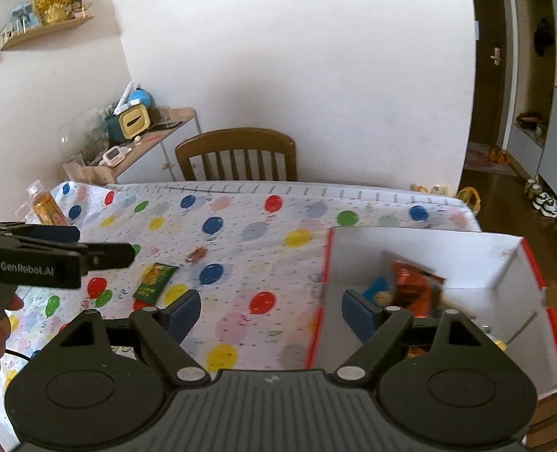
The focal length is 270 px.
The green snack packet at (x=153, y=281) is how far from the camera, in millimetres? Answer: 407 mm.
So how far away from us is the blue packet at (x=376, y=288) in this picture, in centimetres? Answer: 33.1 cm.
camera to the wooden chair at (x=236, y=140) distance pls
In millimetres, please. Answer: 862 mm.
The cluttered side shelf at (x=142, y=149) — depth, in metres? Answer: 0.900 m.
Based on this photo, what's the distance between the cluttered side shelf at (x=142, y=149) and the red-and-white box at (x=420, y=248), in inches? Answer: 37.8 in.
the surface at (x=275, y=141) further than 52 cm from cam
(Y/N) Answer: Y.
